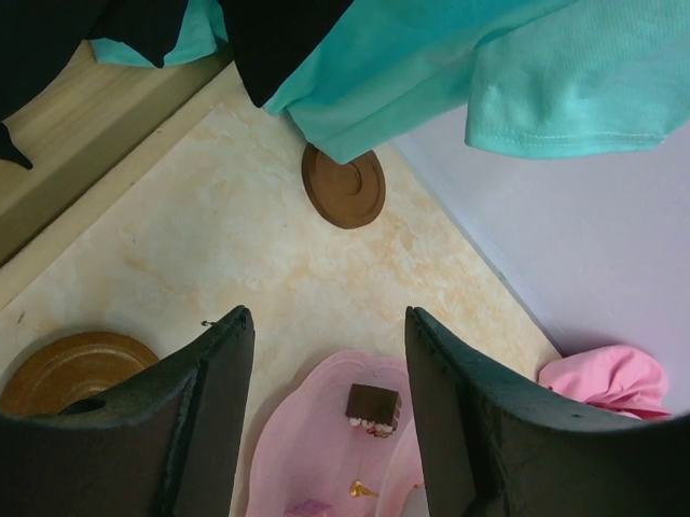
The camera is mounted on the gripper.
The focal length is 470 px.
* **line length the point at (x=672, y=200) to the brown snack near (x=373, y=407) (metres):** 0.400
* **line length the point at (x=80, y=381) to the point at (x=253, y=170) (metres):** 0.231
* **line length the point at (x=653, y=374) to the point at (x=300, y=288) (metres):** 0.608
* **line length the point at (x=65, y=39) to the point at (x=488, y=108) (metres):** 0.220
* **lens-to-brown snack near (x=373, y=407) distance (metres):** 0.443
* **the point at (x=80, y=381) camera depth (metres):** 0.306
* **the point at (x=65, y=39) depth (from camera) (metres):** 0.209
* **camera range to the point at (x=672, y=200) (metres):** 0.521
